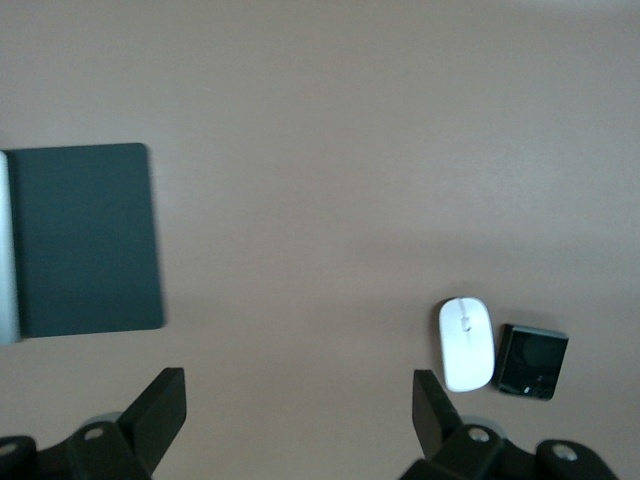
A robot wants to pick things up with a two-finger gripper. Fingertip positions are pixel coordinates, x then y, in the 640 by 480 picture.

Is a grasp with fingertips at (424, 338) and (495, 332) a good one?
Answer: Yes

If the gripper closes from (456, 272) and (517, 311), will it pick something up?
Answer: No

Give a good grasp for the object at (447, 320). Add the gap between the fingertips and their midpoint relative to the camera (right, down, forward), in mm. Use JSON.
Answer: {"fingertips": [[428, 347], [493, 336]], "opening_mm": 80, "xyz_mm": [163, 116, 457]}

